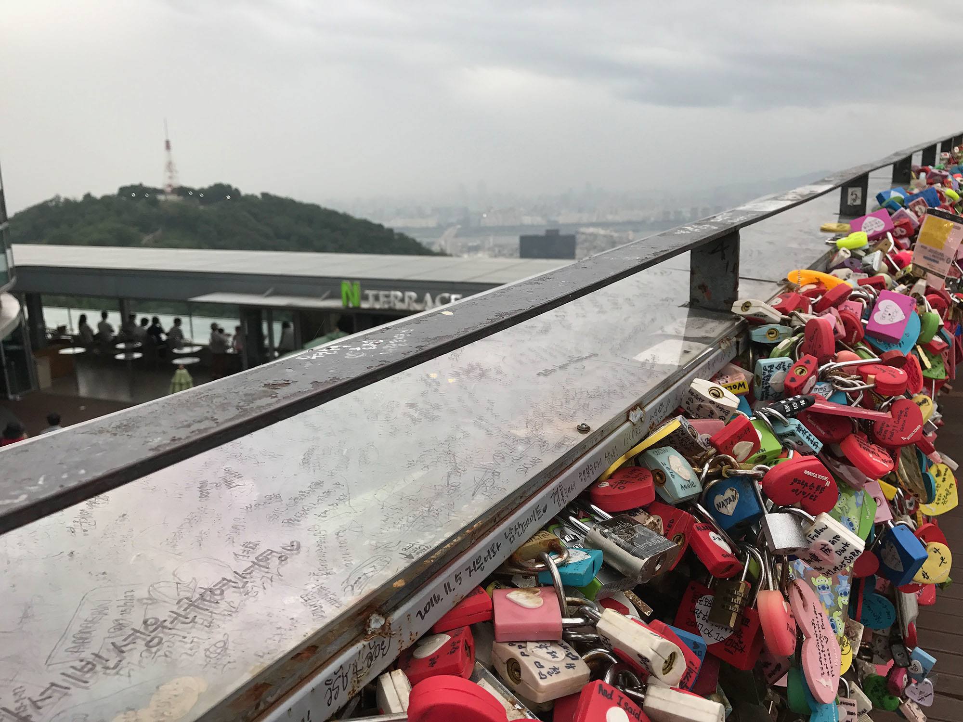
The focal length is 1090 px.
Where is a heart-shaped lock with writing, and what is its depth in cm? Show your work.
Position in the image: (815, 642)
Opposite edges: (800, 579), (830, 702)
Size in pixels = sqrt((830 - 800)**2 + (702 - 579)**2) = 127 px
True size ~ 7.7 cm
Depth = focal length * true size / size in pixels = 1090 * 7.7 / 127 = 66.1 cm
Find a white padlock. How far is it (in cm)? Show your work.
Position in the image: (639, 646)
Opposite edges: (584, 607), (682, 674)
Size in pixels = sqrt((682 - 584)**2 + (674 - 607)**2) = 119 px
True size ~ 6.2 cm
Depth = focal length * true size / size in pixels = 1090 * 6.2 / 119 = 56.8 cm
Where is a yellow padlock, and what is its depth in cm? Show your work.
Position in the image: (813, 277)
Opposite edges: (786, 274), (844, 281)
Size in pixels = sqrt((844 - 786)**2 + (281 - 274)**2) = 58 px
True size ~ 6.8 cm
Depth = focal length * true size / size in pixels = 1090 * 6.8 / 58 = 127.8 cm
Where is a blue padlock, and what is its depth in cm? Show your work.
Position in the image: (899, 553)
Opposite edges: (899, 522), (899, 585)
Size in pixels = 585 - 522 = 63 px
True size ~ 5.0 cm
Depth = focal length * true size / size in pixels = 1090 * 5.0 / 63 = 86.5 cm
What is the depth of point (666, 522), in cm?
71.4
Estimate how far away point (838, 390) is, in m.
0.918
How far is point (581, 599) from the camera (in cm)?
62.1
